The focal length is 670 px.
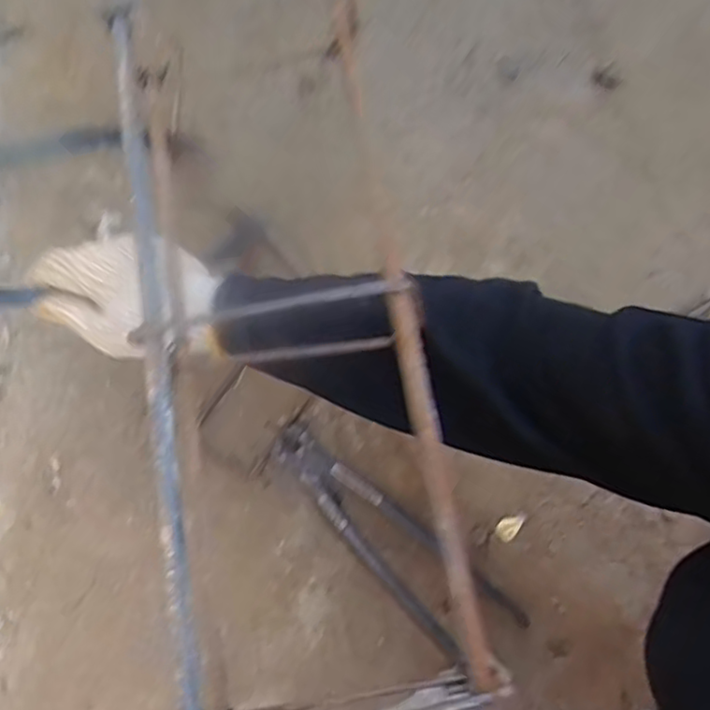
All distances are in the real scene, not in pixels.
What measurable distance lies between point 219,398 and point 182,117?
28.8 centimetres

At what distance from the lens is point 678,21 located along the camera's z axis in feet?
2.087

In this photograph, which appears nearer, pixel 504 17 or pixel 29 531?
pixel 29 531

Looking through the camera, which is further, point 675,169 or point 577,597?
point 675,169

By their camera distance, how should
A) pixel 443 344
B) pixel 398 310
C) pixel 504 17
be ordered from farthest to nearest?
1. pixel 504 17
2. pixel 443 344
3. pixel 398 310

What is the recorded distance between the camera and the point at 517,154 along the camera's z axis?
0.617 meters

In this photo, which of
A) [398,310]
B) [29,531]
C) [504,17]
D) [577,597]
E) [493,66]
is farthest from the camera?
[504,17]

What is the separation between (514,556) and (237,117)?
1.560ft

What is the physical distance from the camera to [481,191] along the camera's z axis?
61.3 cm

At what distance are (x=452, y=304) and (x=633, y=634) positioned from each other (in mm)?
316

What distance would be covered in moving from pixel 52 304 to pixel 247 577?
264mm

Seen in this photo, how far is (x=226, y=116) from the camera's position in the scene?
0.653 meters

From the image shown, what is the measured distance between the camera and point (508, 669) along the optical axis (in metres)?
0.514

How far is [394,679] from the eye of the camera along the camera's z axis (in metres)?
0.514

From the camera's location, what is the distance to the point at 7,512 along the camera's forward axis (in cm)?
58.5

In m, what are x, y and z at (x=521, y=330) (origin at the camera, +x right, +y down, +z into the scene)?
(0.089, -0.013, 0.355)

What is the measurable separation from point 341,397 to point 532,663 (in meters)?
0.270

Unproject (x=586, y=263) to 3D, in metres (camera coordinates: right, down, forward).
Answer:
(0.209, -0.083, 0.596)

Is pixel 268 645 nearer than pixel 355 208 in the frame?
Yes

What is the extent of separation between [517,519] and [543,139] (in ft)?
1.137

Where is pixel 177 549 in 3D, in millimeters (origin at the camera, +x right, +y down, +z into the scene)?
(-80, 88, 305)

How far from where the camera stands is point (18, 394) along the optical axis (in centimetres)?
61.5

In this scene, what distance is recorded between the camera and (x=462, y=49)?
65.2 centimetres
